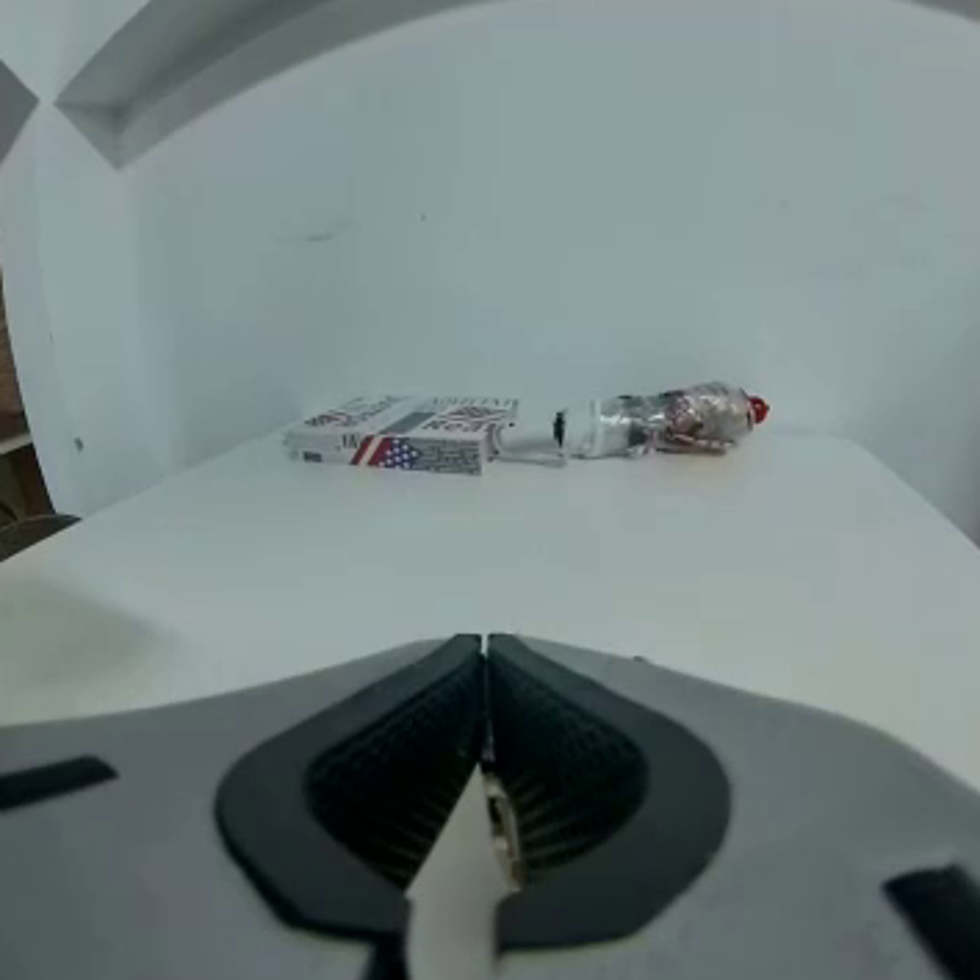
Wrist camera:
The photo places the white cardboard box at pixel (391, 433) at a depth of 17.8 in.
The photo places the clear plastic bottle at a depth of 15.8 in.
